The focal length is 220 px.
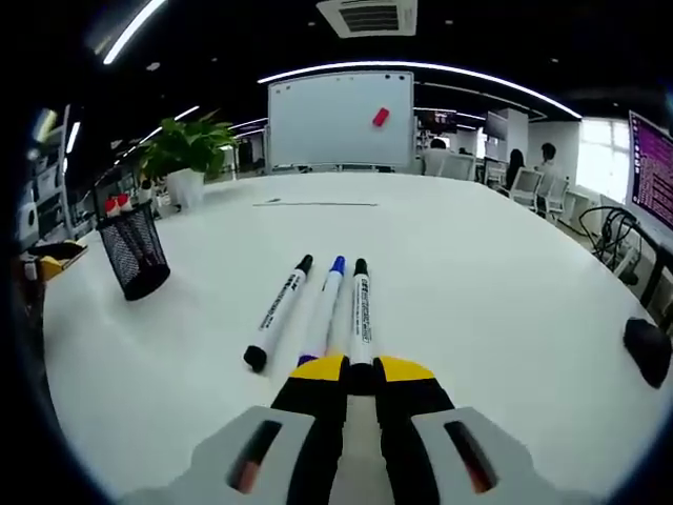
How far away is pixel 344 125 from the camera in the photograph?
1.16 meters

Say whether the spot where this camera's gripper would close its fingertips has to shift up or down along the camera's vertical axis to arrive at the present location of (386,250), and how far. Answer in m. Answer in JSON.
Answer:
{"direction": "up", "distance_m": 0.062}

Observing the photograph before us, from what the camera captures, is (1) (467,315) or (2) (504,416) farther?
(1) (467,315)

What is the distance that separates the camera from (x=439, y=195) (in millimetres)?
556

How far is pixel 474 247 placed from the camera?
0.877 feet

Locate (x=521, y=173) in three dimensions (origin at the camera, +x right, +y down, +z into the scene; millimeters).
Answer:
(2081, -1030, 2013)

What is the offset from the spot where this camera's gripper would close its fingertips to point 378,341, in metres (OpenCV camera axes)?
(0.006, 0.002, 0.013)

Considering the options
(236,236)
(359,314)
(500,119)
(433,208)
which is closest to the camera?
(359,314)

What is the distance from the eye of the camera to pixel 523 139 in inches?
130.52

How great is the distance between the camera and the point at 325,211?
40.9 cm

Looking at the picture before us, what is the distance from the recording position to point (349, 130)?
1.17 metres

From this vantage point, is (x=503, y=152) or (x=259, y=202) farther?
(x=503, y=152)

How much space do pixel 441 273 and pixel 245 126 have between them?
5.33 metres

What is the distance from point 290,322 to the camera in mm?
157

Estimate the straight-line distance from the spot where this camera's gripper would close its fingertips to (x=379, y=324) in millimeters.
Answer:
30

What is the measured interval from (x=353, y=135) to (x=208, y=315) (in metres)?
1.28

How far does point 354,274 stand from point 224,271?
15.1cm

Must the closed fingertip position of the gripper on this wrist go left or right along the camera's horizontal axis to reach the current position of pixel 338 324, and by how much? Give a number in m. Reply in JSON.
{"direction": "left", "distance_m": 0.022}

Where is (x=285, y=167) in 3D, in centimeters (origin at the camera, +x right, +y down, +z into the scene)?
(-44.4, -58.6, 134.0)

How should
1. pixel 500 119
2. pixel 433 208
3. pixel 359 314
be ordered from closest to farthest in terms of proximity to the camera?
pixel 359 314
pixel 433 208
pixel 500 119

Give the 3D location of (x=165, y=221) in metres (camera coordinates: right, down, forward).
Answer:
(-0.539, -0.101, 0.464)

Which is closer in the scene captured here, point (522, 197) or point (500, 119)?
point (522, 197)

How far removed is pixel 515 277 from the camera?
0.656ft

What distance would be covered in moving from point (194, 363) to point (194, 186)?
74.0 cm

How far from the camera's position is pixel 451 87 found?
11.771 feet

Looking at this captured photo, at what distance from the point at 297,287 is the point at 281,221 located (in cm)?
22.5

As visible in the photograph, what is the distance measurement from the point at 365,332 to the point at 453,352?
0.202ft
